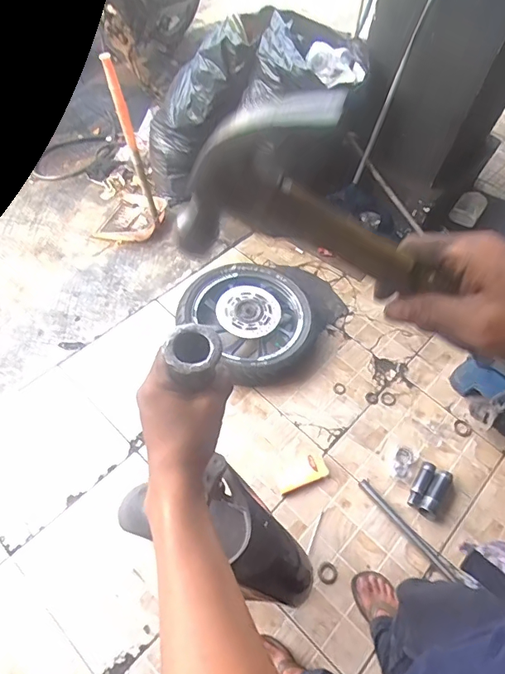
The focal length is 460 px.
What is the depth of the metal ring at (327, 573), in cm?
125.0
